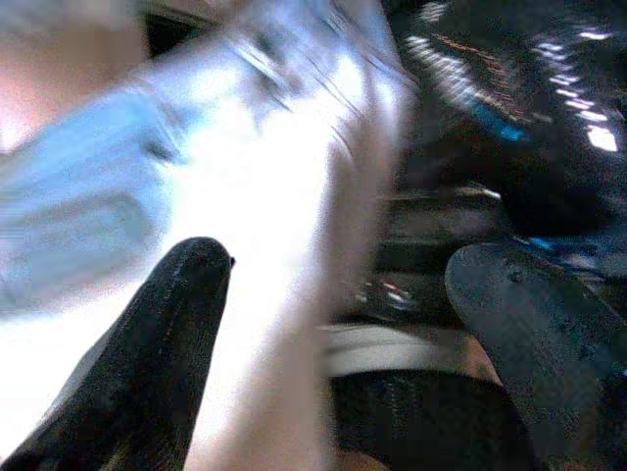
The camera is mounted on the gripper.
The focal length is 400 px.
Order point (532, 230) and point (532, 417) by distance to the camera: which is closest?

point (532, 417)

How far is point (573, 343) from me, looking through this camera? Answer in m. Roughly is fine.

0.06 meters

Point (527, 90) is how far from the camera? Answer in m. Roughly is fine.

0.40 meters

